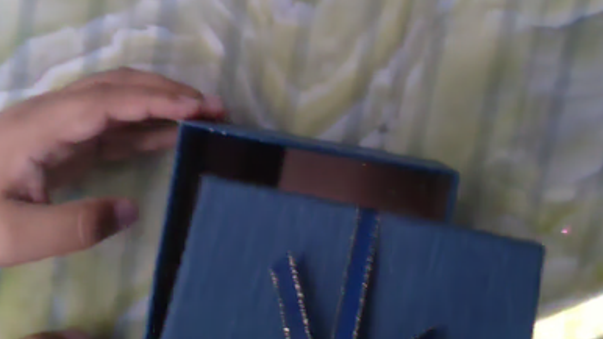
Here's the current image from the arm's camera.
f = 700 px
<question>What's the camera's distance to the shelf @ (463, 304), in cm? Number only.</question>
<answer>Not in this picture</answer>
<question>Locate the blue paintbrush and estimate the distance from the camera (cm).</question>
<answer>Can't see any blue paintbrush</answer>
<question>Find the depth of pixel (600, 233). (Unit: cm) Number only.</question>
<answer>42.6</answer>
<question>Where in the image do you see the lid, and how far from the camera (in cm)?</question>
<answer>(342, 310), 19.2 centimeters</answer>
